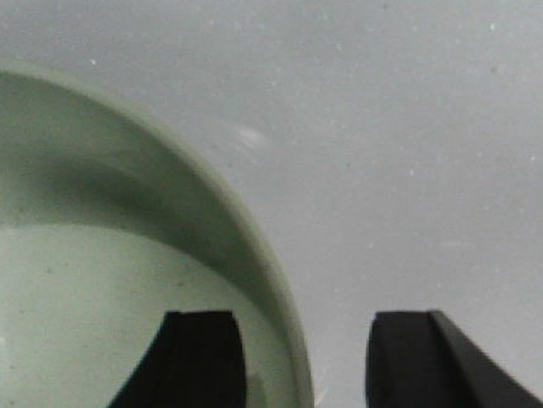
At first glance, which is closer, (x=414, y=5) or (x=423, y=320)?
(x=423, y=320)

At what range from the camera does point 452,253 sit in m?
0.16

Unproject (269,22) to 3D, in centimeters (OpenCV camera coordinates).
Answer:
(0.0, -4.9, 16.6)

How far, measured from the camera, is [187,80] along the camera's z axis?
17.0 cm

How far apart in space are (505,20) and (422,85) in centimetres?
2.6

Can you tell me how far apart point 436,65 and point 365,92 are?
1.9cm

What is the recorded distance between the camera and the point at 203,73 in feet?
0.55

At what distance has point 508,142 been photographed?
6.25 inches

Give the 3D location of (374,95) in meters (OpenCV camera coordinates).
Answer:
(0.027, -0.029, 0.163)

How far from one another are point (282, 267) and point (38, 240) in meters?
0.07

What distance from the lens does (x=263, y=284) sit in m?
0.17

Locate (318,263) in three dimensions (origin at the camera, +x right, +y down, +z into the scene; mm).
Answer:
(13, 16, 169)

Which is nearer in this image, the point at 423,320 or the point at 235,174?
the point at 423,320

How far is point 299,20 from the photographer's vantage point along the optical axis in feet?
0.54

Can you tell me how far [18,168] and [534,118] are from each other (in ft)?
0.43

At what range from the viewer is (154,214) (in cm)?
16.5

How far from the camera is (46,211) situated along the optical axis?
168mm

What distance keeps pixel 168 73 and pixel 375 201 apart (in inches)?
2.60

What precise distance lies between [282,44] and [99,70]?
5.1 cm

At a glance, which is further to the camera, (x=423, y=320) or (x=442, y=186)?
(x=442, y=186)

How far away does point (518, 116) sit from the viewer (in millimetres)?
158
